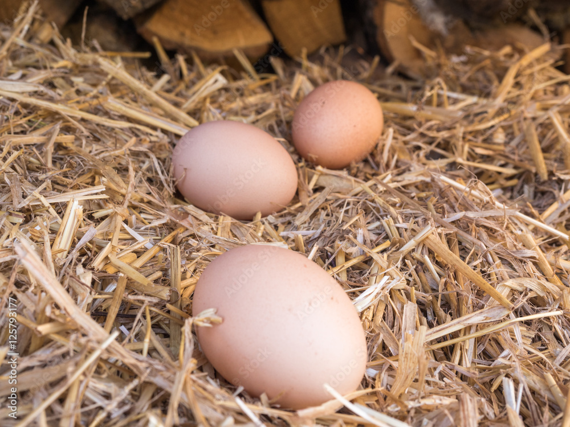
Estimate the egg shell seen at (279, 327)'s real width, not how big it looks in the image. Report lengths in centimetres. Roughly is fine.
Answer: 4 centimetres
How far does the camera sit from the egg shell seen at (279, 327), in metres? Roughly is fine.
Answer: 0.16 metres
